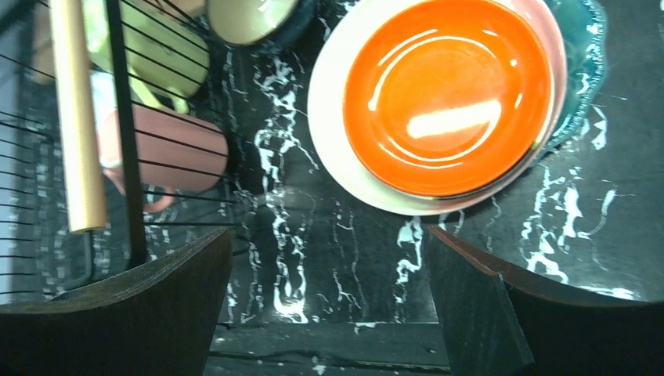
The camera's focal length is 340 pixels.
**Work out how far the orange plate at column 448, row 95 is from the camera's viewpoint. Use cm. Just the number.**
26.2

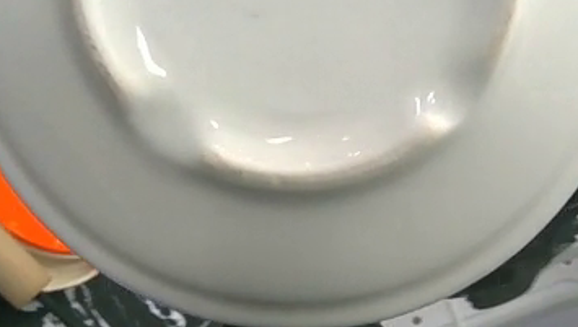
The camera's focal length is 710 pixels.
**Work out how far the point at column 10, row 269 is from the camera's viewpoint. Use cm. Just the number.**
27.2

